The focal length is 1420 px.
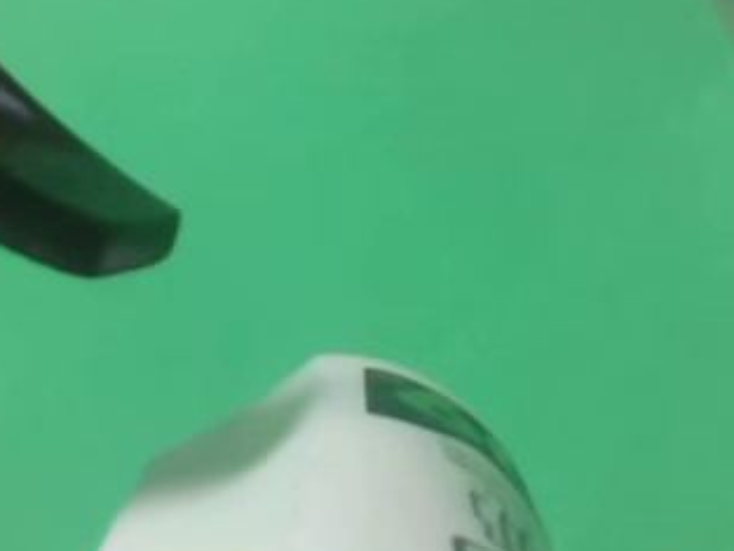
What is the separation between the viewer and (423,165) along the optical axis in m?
0.496

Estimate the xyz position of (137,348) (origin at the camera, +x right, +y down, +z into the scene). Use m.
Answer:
(-0.086, 0.027, 0.528)

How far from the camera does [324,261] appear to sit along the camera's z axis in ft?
1.642

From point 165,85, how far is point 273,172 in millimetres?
77

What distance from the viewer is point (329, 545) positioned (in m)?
0.125

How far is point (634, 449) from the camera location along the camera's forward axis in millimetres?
419

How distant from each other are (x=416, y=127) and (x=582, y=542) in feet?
0.533

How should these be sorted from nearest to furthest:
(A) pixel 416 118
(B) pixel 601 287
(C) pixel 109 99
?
(B) pixel 601 287
(A) pixel 416 118
(C) pixel 109 99

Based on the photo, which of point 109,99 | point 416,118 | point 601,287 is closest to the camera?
point 601,287

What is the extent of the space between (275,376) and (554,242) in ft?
0.351

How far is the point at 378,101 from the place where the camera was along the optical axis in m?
0.517

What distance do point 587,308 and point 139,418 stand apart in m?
0.171

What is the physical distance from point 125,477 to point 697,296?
0.210 meters

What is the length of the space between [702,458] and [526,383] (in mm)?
60

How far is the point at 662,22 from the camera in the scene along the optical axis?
0.472 m

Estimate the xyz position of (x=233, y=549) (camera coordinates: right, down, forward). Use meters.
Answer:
(-0.012, 0.025, 0.129)

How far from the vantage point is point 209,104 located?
1.831 feet

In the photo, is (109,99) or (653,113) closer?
(653,113)

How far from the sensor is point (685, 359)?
0.422m

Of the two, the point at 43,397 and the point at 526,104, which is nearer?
the point at 526,104

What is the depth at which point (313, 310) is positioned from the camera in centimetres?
49.4

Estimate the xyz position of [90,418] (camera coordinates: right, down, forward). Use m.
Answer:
(-0.103, 0.053, 0.525)
